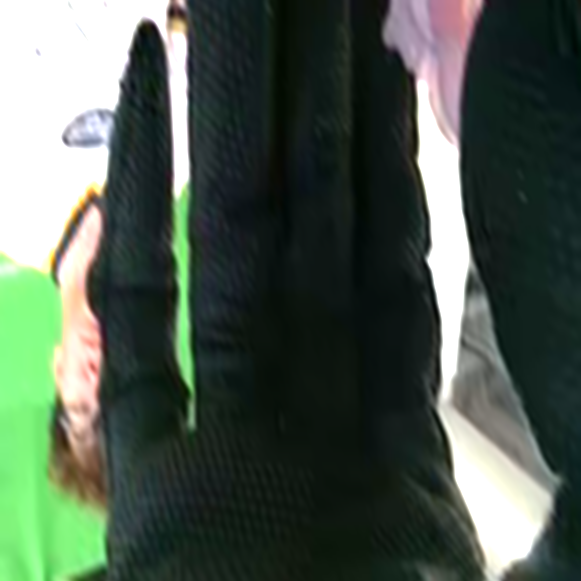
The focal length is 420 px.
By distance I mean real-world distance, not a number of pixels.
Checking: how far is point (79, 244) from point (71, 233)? ~2.1 centimeters
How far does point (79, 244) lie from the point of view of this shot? ~71.8 centimeters
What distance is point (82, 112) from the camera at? ~65.0 centimeters
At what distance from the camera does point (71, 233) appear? ~72.3 centimeters
